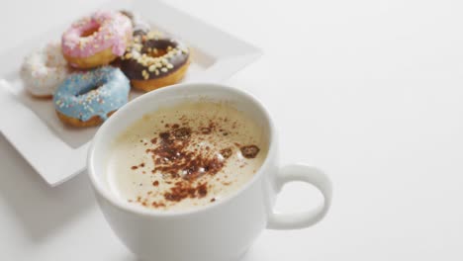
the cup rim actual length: 114 mm.
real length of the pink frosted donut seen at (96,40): 65 mm.
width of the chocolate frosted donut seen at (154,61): 59 mm.
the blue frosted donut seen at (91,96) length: 64 mm.
